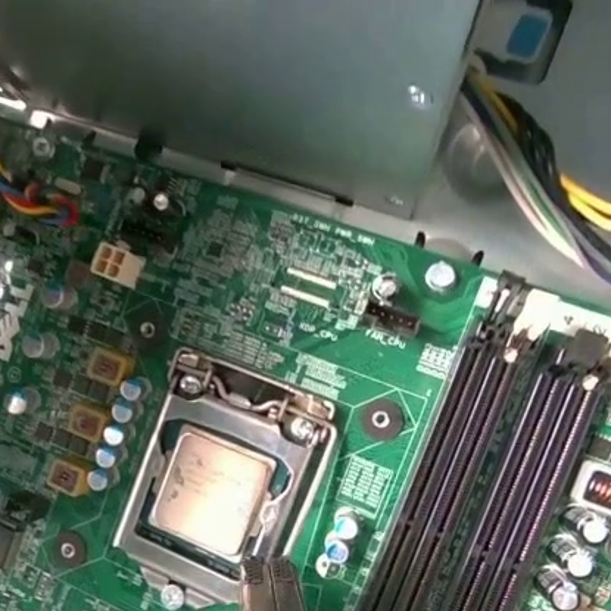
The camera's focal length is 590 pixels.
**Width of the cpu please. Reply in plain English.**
Just about 29 mm.

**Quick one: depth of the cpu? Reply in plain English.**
About 173 mm from the camera.

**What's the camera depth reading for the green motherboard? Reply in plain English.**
Roughly 192 mm from the viewpoint.

